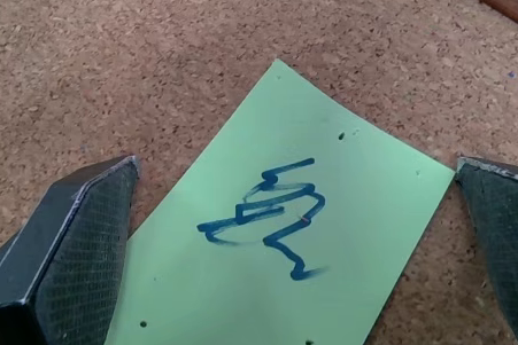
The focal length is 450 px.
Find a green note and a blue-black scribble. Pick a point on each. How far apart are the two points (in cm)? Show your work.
Green note: pixel (264, 267), depth ≈ 9.6 cm
Blue-black scribble: pixel (248, 212), depth ≈ 10.2 cm
Gap across the image ≈ 1.1 cm
Depth gap = 10.2 − 9.6 = 0.6 cm
Straight-line distance = √(gap across the image² + depth gap²) = √(1.1² + 0.6²) = 1.3 cm
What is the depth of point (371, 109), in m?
0.11
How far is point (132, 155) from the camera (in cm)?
10.9
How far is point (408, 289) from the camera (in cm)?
9.4
